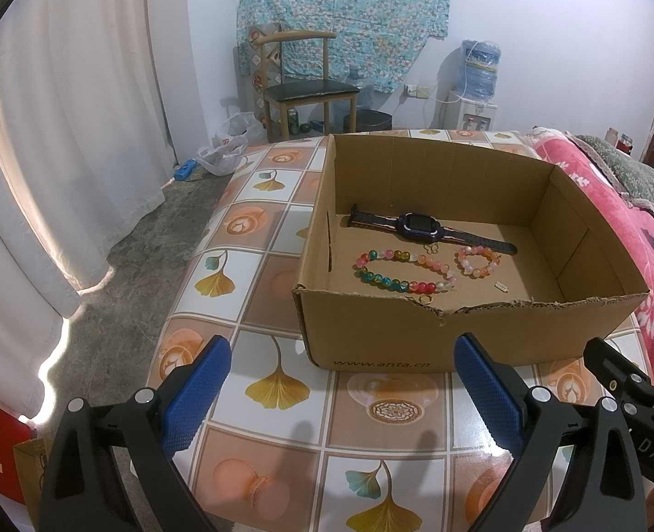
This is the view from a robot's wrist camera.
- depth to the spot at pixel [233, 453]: 176 millimeters
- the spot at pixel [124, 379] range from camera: 679 millimeters
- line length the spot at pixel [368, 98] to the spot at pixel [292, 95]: 702 millimeters
